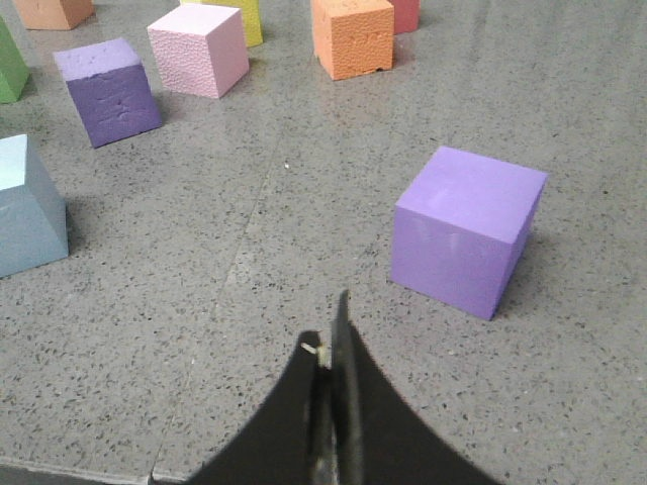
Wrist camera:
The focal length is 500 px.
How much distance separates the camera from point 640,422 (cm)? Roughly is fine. 22 cm.
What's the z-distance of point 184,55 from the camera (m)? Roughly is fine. 0.44 m.
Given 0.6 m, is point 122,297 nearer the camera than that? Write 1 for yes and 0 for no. 1
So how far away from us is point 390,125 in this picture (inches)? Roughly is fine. 16 in.
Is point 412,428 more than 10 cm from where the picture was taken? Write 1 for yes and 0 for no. 0
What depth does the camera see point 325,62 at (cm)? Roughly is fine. 48 cm.
